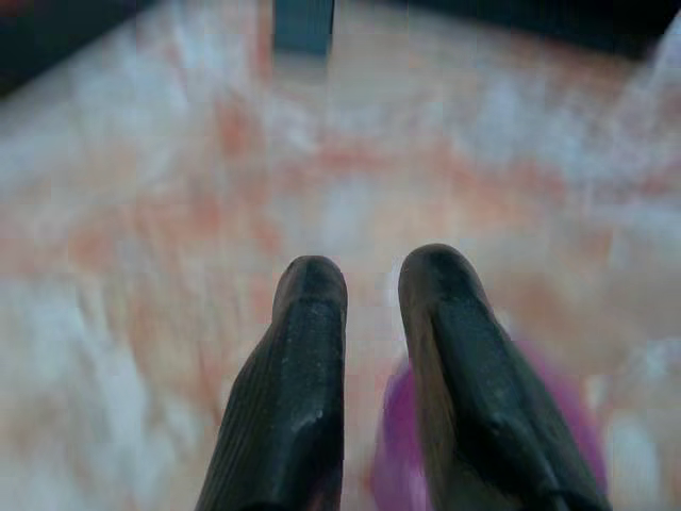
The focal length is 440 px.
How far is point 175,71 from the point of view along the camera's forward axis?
0.45 m

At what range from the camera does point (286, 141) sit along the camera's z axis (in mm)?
389

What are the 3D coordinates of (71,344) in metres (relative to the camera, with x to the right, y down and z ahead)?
(-0.148, 0.050, 0.232)

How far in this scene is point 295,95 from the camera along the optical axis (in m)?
0.45

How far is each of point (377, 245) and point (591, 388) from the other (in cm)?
16.3

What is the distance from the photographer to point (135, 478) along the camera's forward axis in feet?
0.64

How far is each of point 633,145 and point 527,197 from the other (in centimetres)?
20.2

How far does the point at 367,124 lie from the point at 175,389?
0.31m

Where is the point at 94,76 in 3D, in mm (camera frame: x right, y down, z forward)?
(-246, -173, 422)

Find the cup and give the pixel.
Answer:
(396, 459)

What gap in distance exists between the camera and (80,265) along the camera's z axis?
0.877 feet

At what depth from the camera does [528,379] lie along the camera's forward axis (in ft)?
0.20

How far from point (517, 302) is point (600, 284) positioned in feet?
0.25

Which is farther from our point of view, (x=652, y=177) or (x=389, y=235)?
(x=652, y=177)

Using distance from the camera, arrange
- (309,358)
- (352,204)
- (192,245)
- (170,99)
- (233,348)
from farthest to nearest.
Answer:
(170,99)
(352,204)
(192,245)
(233,348)
(309,358)

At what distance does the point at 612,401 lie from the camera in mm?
254

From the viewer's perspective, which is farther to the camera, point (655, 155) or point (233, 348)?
point (655, 155)

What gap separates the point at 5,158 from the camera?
324mm
